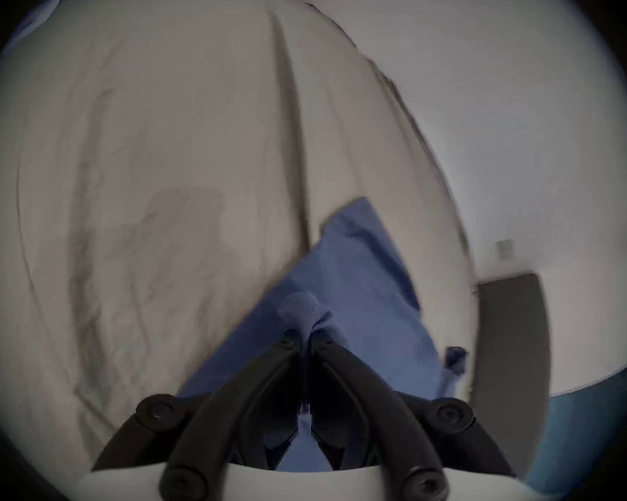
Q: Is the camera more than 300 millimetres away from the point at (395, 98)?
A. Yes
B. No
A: A
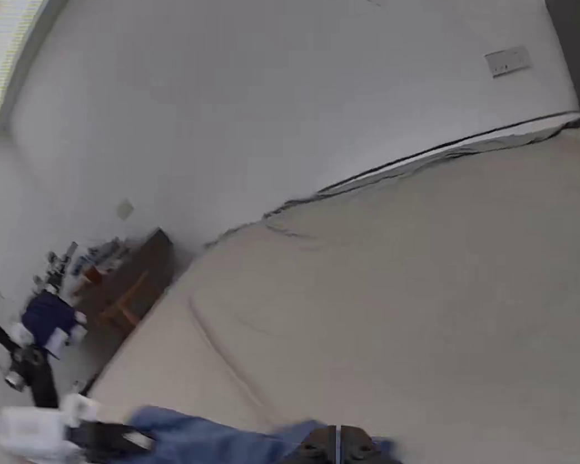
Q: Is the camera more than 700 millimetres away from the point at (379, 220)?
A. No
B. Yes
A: B
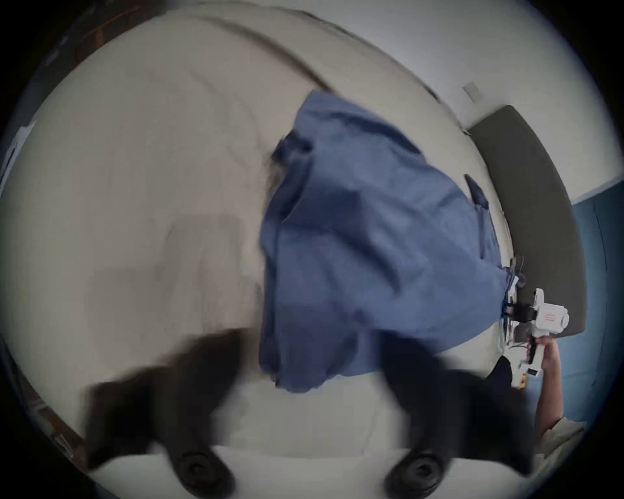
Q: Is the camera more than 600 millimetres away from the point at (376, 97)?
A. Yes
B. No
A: B
